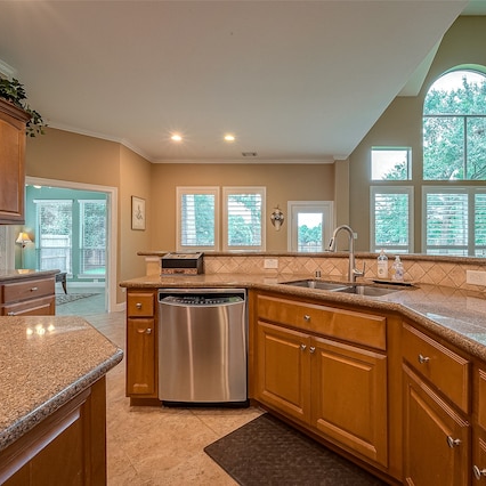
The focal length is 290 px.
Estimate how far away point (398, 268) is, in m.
1.86
